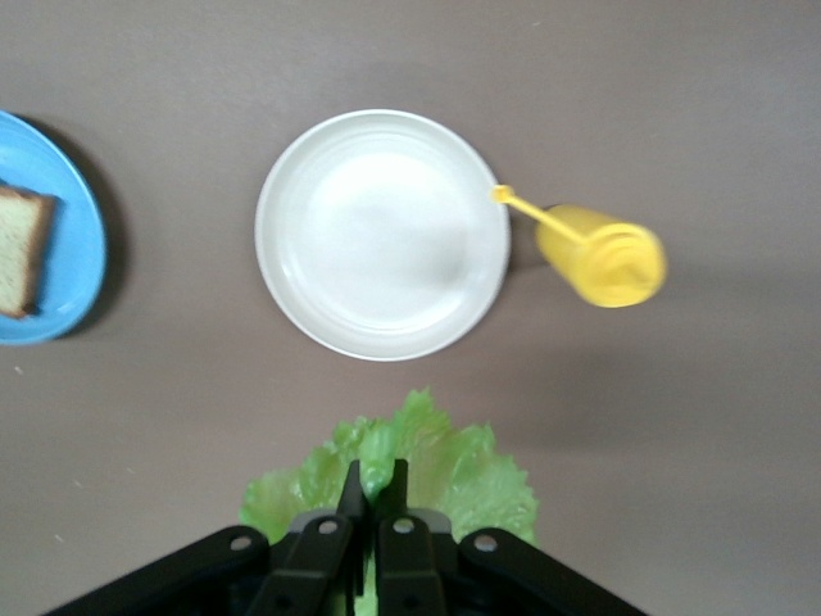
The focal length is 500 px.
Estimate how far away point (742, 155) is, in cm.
38.1
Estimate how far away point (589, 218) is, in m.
0.32
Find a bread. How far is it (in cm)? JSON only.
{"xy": [27, 212], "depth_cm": 40.1}
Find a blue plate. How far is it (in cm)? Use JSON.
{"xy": [35, 166], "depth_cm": 41.1}
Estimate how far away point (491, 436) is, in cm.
17.7
